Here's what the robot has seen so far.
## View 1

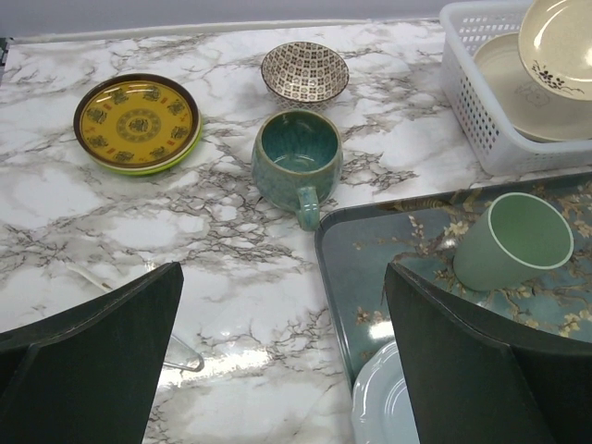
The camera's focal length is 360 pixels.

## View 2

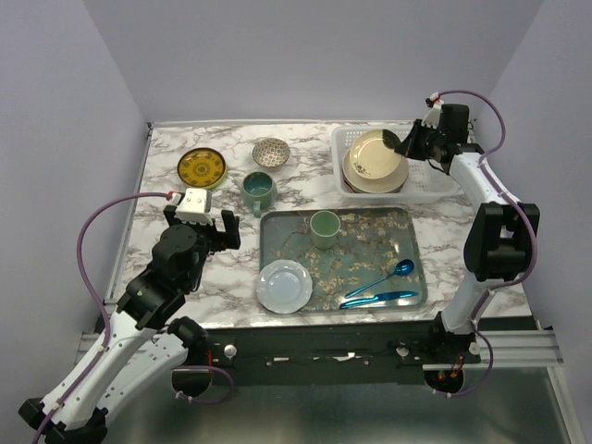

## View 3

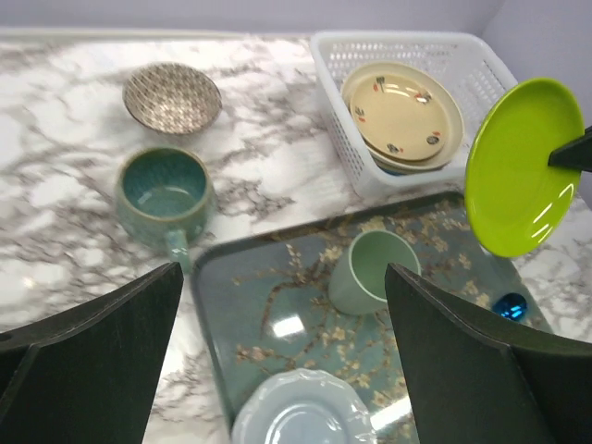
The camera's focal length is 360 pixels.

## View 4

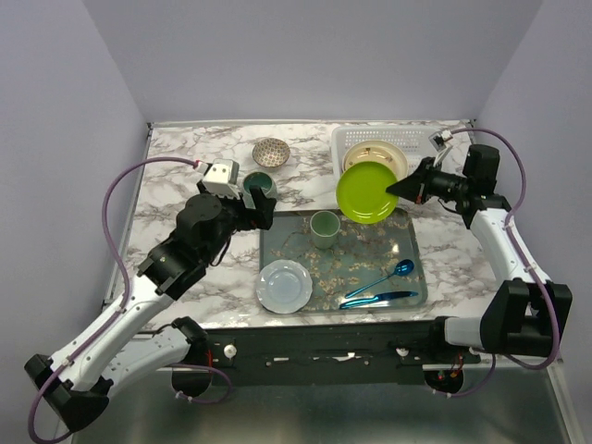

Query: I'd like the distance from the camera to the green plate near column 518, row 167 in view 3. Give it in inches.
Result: 13.0
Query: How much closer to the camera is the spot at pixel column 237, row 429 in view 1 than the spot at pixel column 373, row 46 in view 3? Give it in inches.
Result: 8.8
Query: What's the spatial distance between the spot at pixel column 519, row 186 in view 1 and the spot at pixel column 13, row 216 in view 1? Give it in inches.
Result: 24.8
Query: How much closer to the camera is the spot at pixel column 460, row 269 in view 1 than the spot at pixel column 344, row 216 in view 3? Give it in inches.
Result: 3.6
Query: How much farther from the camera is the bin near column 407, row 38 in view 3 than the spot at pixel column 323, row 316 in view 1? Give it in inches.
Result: 7.2
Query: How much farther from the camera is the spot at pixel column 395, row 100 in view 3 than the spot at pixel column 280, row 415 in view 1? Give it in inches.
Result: 8.0
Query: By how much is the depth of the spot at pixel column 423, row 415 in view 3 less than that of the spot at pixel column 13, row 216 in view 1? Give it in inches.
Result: 12.2
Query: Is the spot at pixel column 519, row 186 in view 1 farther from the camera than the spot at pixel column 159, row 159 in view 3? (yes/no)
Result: Yes
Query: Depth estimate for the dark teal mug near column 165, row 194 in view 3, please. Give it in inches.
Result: 17.3
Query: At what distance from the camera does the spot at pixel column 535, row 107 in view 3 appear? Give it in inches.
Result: 12.1
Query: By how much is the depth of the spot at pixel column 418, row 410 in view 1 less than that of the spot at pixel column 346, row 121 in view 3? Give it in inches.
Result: 13.3
